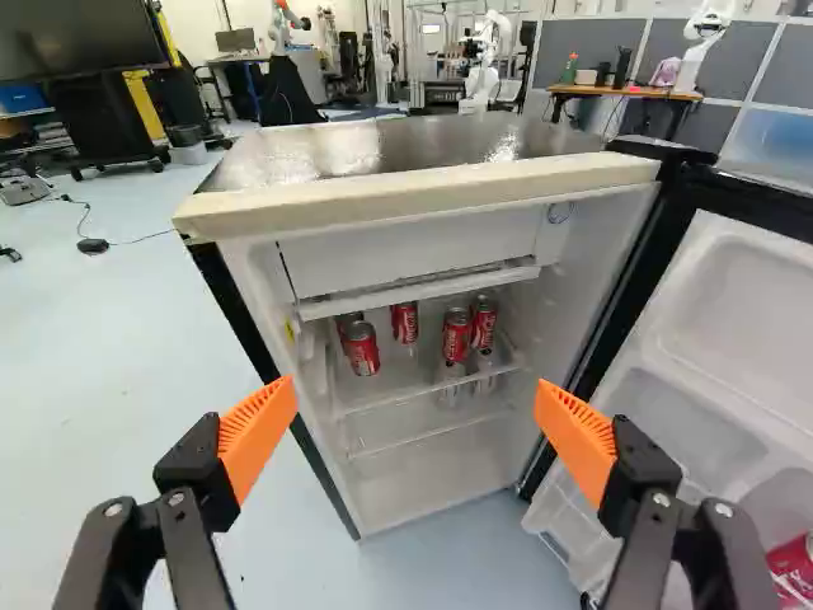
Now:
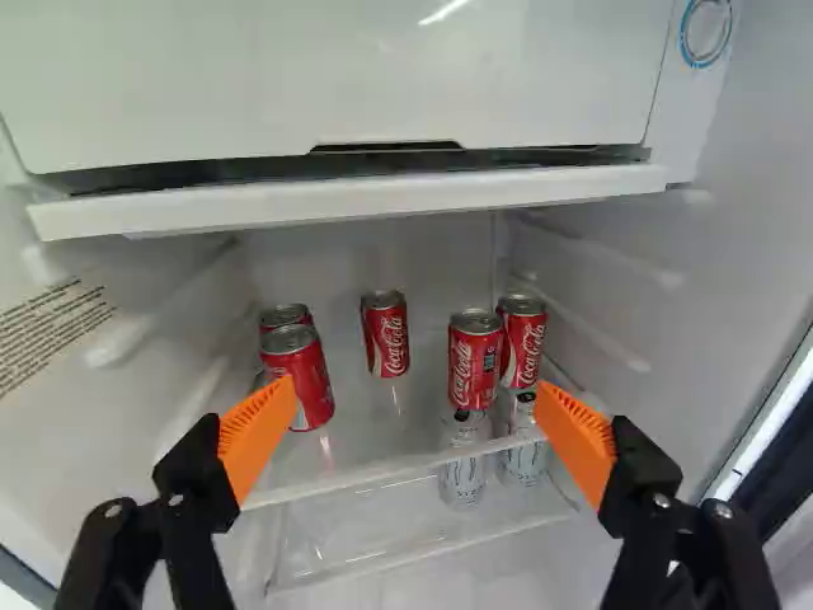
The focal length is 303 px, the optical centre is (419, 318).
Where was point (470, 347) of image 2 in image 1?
[455, 331]
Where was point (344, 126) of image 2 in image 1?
[410, 270]
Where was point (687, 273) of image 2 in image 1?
[555, 302]
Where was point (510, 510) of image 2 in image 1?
[476, 411]
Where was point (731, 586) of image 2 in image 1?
on the gripper
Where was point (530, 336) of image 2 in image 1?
[487, 322]
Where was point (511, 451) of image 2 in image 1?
[477, 381]
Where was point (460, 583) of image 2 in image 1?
[448, 455]
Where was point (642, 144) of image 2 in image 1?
[532, 254]
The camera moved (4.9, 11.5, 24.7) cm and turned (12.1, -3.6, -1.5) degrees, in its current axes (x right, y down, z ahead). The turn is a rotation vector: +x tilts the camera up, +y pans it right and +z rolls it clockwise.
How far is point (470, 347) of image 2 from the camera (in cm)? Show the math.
Match in image 1: (455, 331)
Lens distortion: small
Corrected for the turn = (455, 331) rotated by (-12.1, 3.6, 1.5) degrees = (475, 398)
Disparity in y = 398 - 347 = 51 px
Pixels from centre = 398 - 318 = 80 px
Depth = (focal length * move down - pixels from centre * move ahead) / disparity = (303 * 11.5 - 80 * 24.7) / 51 = (3484.5 - 1976) / 51 = 1508.5 / 51 = 29.6 cm
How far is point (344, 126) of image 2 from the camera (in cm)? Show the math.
Match in image 1: (410, 270)
Lens distortion: small
Corrected for the turn = (410, 270) rotated by (-12.1, 3.6, 1.5) degrees = (430, 334)
Disparity in y = 334 - 126 = 208 px
Pixels from centre = 334 - 318 = 16 px
Depth = (focal length * move down - pixels from centre * move ahead) / disparity = (303 * 11.5 - 16 * 24.7) / 208 = (3484.5 - 395.2) / 208 = 3089.3 / 208 = 14.9 cm
